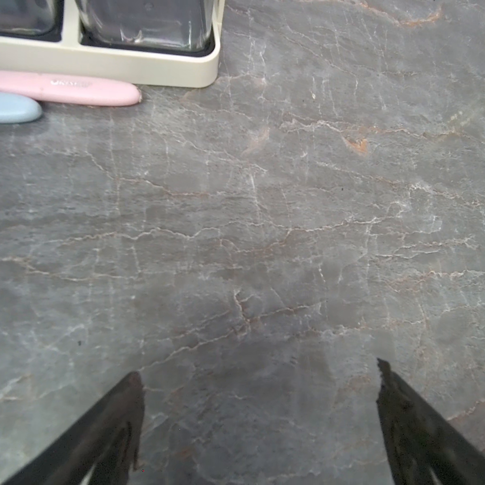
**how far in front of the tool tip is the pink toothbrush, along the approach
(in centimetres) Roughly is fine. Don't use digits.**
ten centimetres

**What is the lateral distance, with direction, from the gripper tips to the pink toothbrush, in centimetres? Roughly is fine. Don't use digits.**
left: ten centimetres

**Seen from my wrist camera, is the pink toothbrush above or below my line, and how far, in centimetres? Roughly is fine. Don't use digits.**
up: nine centimetres

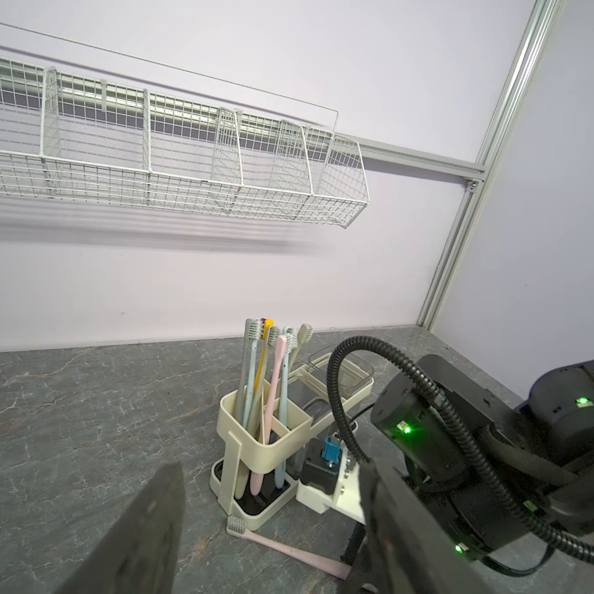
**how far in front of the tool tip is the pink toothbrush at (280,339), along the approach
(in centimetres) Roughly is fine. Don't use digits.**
twenty-one centimetres

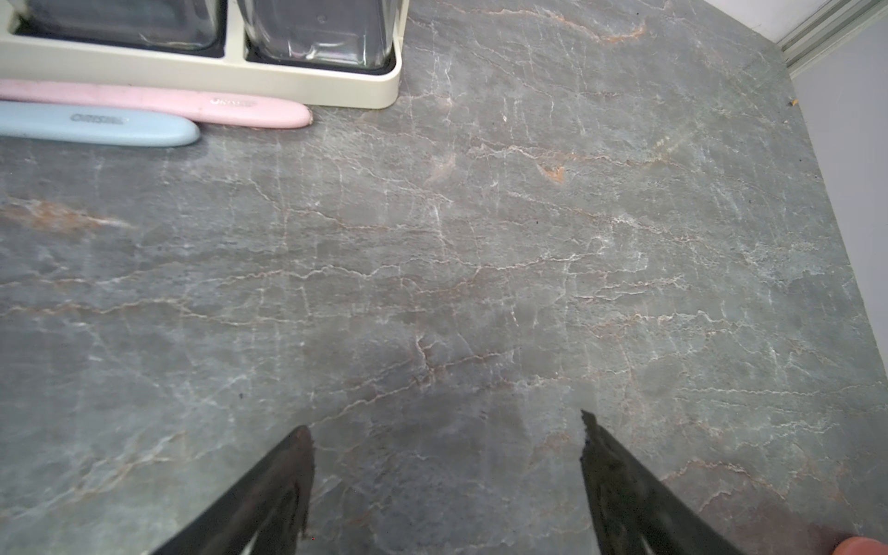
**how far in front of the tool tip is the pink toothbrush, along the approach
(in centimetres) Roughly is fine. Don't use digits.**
ten centimetres

